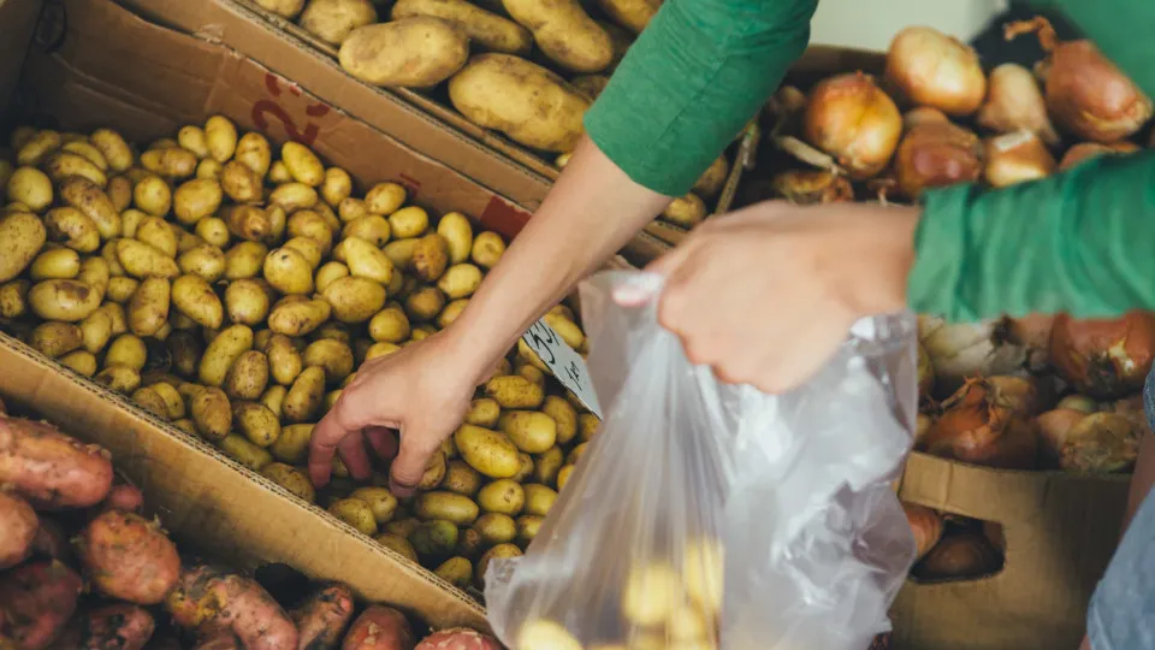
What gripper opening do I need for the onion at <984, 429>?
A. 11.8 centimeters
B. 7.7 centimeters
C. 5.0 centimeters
B
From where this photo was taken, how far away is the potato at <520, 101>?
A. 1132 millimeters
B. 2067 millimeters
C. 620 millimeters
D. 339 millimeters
A
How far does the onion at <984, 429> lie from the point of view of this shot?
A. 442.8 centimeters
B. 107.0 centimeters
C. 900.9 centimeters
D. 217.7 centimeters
B
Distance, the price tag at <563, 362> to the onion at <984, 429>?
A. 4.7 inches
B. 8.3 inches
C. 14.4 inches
C
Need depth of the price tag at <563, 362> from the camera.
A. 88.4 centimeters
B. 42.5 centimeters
A
